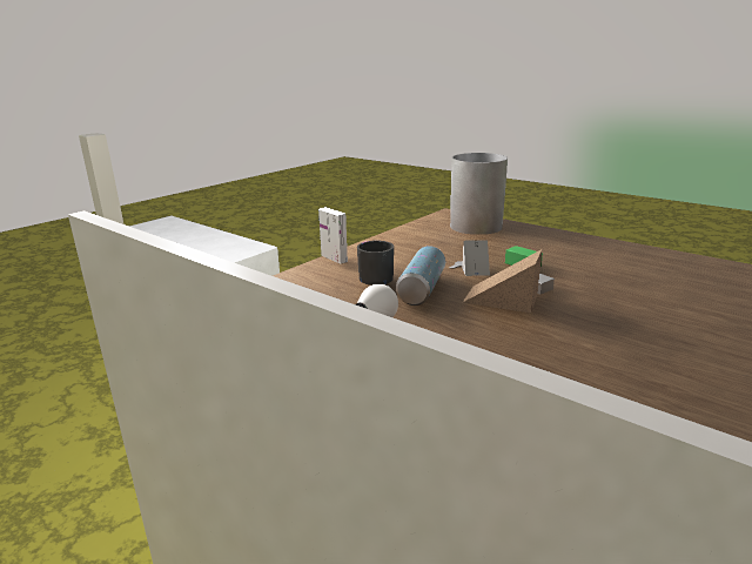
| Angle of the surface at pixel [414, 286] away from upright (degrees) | 0° |
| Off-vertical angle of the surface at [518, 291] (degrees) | 0° |
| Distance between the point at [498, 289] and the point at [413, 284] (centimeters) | 12.6 cm |
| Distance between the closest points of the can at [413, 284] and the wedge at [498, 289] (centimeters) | 4.9 cm |
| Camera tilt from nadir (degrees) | 67° |
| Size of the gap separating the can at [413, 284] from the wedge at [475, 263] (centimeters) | 3.8 cm |
